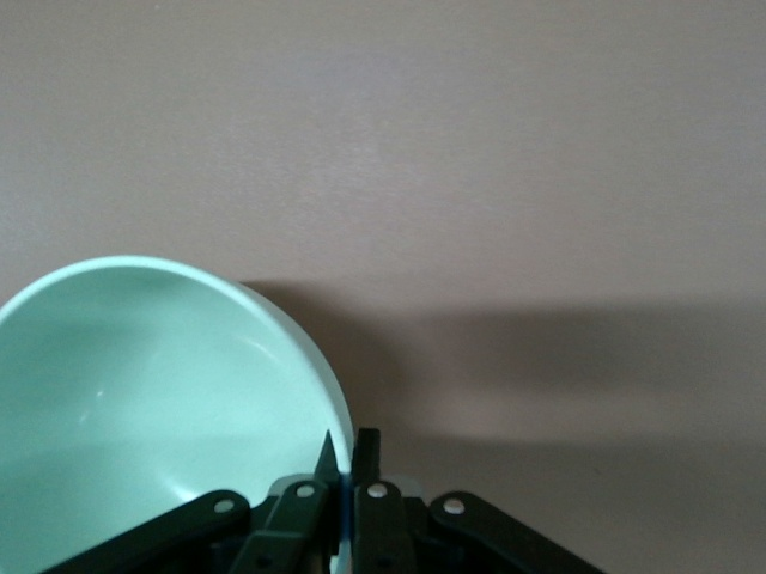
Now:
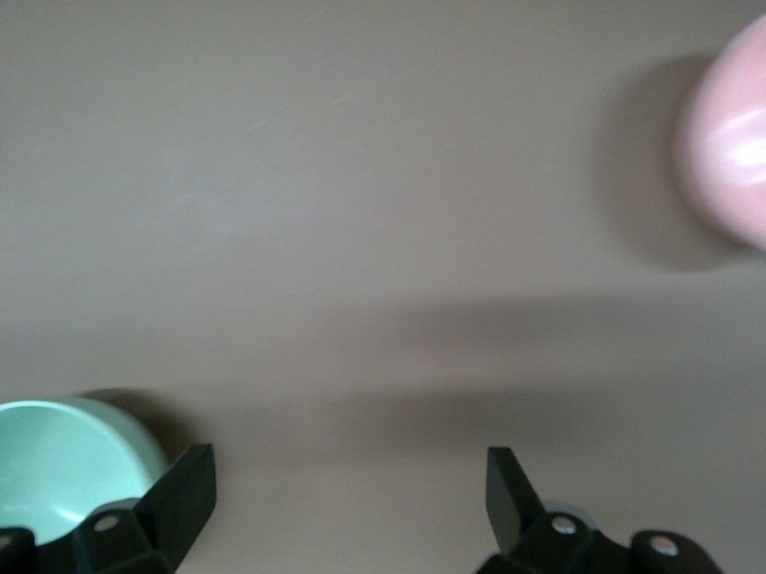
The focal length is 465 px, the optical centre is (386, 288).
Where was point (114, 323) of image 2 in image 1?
[247, 129]
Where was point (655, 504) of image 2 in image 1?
out of view
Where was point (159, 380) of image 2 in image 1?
[320, 228]
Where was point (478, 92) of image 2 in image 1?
out of view
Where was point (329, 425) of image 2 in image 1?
[635, 309]
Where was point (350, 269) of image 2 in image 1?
[698, 0]
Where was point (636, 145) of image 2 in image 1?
out of view
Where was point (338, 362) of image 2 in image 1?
[660, 188]
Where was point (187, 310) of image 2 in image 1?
[375, 98]
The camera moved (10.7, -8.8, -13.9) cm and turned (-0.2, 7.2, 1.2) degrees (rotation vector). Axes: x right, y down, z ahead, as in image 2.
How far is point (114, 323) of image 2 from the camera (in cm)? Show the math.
In image 1: (247, 129)
Lens distortion: small
Corrected for the turn = (247, 129) rotated by (0.2, -7.2, -1.2) degrees = (177, 123)
Shift in y = 123 - 323 = -200 px
Pixels from centre = 123 - 288 = -165 px
Depth = (focal length * move down - pixels from centre * move ahead) / shift = (465 * (-8.8) - (-165) * (-13.9)) / (-200) = (-4092 - 2293.5) / (-200) = -6385.5 / (-200) = 31.9 cm
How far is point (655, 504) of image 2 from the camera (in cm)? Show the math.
In image 1: out of view, so can't triangulate
Depth ≈ 31.0 cm
